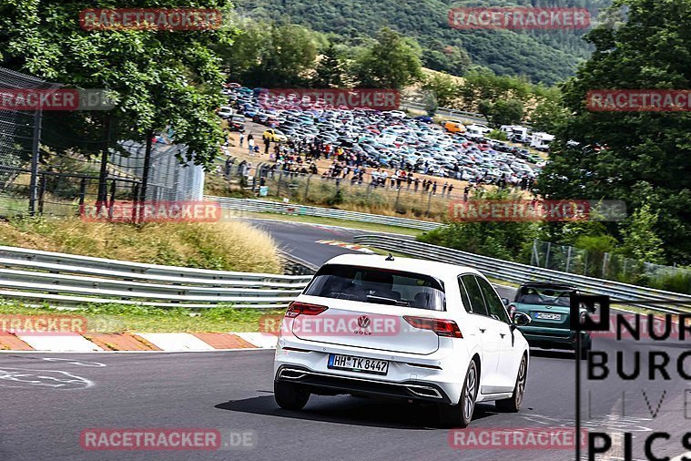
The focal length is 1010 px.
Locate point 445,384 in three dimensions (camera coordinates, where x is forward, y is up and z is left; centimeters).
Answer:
(930, -142, -92)

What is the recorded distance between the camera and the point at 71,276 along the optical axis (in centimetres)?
1702

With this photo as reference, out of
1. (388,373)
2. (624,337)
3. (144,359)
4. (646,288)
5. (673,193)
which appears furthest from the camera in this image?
(673,193)

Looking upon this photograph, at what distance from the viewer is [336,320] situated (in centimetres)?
947

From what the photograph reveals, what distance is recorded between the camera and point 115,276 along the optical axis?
18.0 m

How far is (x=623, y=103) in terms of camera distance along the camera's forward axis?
156 feet

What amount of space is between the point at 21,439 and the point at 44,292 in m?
9.84

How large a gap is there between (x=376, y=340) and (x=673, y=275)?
32.5 meters

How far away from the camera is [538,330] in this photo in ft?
64.9

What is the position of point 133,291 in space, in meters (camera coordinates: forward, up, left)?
(18.32, -1.11, 3.84)

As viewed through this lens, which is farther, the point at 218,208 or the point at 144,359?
the point at 218,208

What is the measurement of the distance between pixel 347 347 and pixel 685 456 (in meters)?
3.23

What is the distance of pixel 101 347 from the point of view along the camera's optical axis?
13837 millimetres

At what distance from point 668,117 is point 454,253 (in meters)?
11.5

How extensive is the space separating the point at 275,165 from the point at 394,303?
62.0 meters

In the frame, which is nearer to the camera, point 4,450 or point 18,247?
point 4,450

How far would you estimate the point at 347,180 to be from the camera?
7132 cm

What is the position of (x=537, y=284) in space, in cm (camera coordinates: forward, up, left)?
(2020, -108, -384)

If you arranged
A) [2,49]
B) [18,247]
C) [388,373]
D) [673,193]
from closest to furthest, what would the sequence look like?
1. [388,373]
2. [18,247]
3. [2,49]
4. [673,193]

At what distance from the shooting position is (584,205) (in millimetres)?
48114

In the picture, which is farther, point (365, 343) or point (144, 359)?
point (144, 359)

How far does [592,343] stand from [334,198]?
2497 inches

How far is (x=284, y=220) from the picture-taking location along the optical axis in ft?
204
